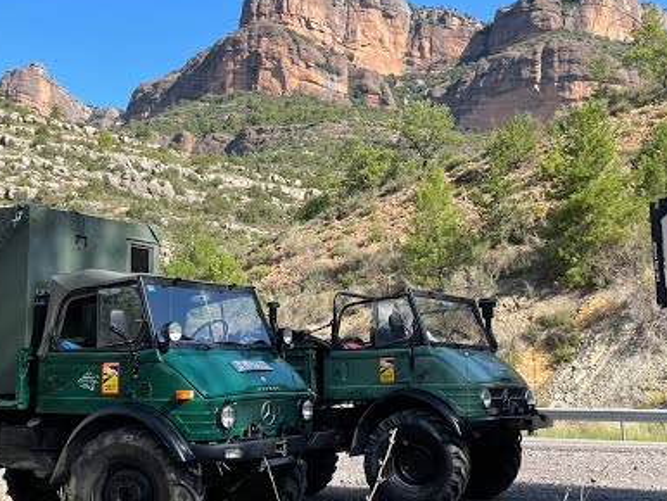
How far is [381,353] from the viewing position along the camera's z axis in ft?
32.3

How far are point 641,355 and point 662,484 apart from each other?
39.6 feet

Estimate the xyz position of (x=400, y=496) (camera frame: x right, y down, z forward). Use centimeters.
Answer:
(70, 258, 909)

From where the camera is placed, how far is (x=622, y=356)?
22684 mm

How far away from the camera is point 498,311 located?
89.5 feet

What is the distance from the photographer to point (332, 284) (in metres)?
34.1

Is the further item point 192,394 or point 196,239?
point 196,239

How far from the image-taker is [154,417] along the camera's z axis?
697cm

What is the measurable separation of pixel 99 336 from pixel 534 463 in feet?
26.4

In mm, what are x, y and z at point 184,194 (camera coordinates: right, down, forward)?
(-10794, -4061, 63418)

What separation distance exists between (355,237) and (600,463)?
1017 inches

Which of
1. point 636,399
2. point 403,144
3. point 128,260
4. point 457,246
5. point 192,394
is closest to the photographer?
point 192,394

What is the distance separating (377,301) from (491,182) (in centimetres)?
2468

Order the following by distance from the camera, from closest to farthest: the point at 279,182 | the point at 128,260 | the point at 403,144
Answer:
the point at 128,260, the point at 403,144, the point at 279,182

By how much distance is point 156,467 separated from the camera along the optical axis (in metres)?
6.89

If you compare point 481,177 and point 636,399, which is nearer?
point 636,399

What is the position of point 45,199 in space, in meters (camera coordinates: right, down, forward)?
(-17.14, -3.04, 52.52)

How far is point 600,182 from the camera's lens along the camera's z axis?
26288 mm

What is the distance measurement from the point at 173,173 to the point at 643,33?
35.6 meters

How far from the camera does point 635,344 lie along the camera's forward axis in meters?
22.8

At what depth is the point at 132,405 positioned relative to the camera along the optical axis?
7.20m

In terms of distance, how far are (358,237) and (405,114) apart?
16.6m
